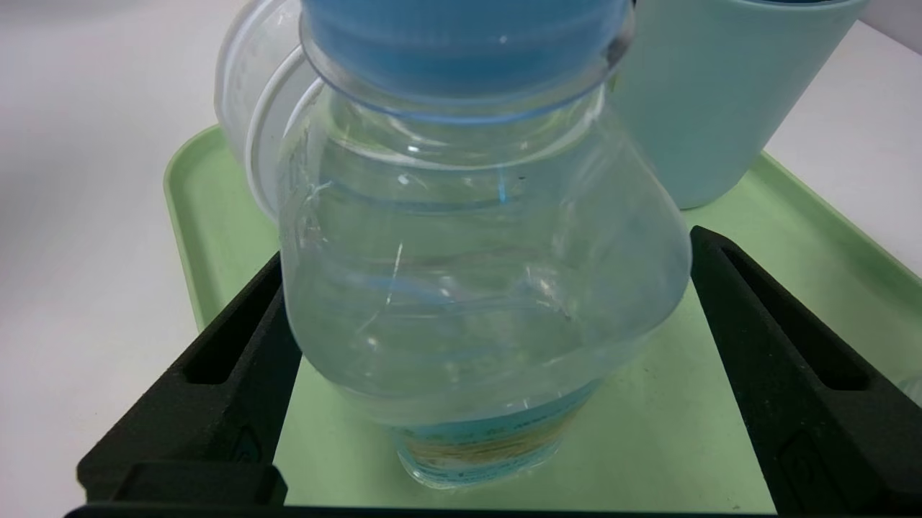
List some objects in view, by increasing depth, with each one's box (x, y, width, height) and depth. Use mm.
- clear plastic cup: [215, 0, 106, 220]; 143 mm
- light blue cup: [612, 0, 255, 209]; 157 mm
- green tray: [165, 128, 757, 384]; 170 mm

